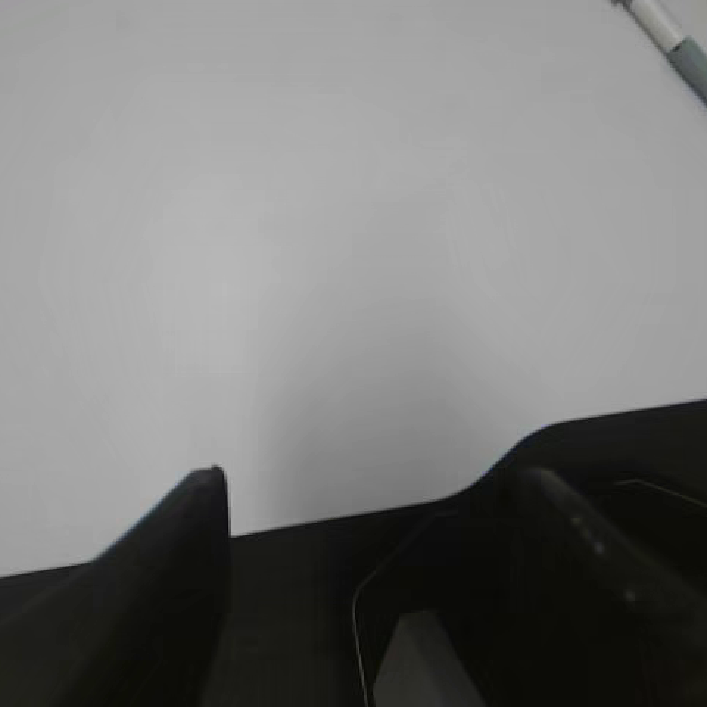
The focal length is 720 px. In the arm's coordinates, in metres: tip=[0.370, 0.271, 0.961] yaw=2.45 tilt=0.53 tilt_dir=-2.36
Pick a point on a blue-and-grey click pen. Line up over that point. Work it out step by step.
Blue-and-grey click pen: pixel (687, 58)
Going straight down, the gripper lands at: (331, 472)
Offset right in the picture ≈ 0.159 m
Offset up in the picture ≈ 0.189 m
Picture right, in the arm's axes = (cos(yaw), sin(yaw)) = (cos(2.45), sin(2.45)) = (-0.770, 0.638)
Picture up, in the arm's axes = (-sin(yaw), cos(yaw)) = (-0.638, -0.770)
Move = offset right * picture right + offset up * picture up = 0.159 * (-0.770, 0.638) + 0.189 * (-0.638, -0.770) = (-0.243, -0.044) m
Goal = tip + move = (0.370, 0.271) + (-0.243, -0.044) = (0.127, 0.227) m
Length of the move = sqrt((-0.243)^2 + (-0.044)^2) = 0.247 m
Lined up to begin with (within 0.02 m)? 0.247 >= 0.02, so no
